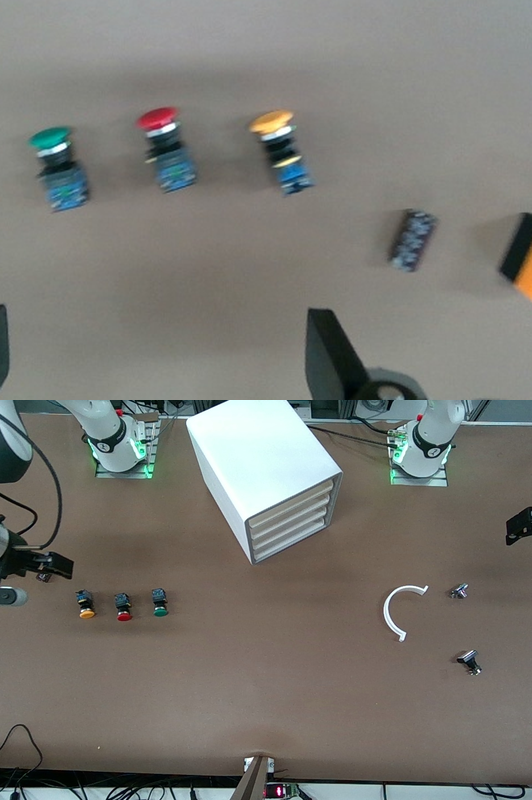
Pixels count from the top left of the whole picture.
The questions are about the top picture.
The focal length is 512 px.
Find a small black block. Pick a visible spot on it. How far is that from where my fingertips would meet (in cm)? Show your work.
Where the fingertips would meet: at (162, 321), depth ~ 16.4 cm
Small black block: at (411, 241), depth ~ 53.7 cm
Ahead = object depth - fingertip depth = 53.7 - 16.4 = 37.3 cm
Right of the fingertips ~ 23.9 cm
Down from the fingertips ~ 5.2 cm
Distance = sqrt(ahead**2 + right**2 + down**2) = sqrt(37.3**2 + 23.9**2 + 5.2**2) = 44.6 cm
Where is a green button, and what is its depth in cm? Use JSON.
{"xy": [54, 164], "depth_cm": 49.7}
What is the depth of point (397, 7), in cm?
49.8
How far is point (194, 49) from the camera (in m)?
0.501
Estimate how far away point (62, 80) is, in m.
0.504
